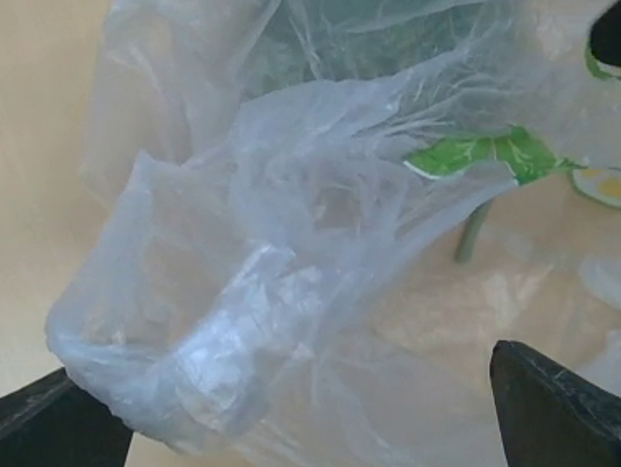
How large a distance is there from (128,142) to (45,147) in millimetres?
44

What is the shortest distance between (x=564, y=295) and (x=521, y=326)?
31mm

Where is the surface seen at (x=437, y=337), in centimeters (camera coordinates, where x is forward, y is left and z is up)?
(32.1, -6.4, -5.2)

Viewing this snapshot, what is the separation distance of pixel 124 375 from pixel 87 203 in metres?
0.20

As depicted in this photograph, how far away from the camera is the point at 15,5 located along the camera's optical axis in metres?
0.33

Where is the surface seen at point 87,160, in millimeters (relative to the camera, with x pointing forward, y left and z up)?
(312, 106, 35)

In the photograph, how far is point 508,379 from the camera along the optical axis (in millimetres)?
137

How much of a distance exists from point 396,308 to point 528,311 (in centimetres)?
7.3

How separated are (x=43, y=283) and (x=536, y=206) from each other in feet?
0.83

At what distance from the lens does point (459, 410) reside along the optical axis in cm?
30.9

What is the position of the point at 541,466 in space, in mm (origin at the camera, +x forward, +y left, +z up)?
(113, -42, -43)

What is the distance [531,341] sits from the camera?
32.7 centimetres

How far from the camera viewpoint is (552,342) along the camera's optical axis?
1.079 ft

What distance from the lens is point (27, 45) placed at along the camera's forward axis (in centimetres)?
32.4

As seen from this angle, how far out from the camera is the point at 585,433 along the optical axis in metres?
0.09

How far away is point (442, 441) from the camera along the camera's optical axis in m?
0.30

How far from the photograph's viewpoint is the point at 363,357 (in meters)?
0.30

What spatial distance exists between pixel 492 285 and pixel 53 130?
9.10 inches
